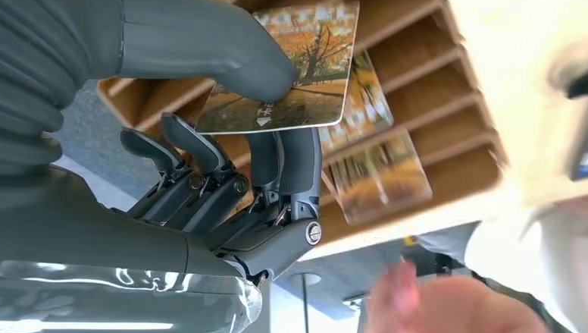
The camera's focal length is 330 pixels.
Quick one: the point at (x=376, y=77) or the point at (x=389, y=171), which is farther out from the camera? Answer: point at (x=389, y=171)
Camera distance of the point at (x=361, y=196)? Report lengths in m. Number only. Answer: 0.227
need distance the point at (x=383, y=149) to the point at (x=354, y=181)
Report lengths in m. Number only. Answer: 0.030
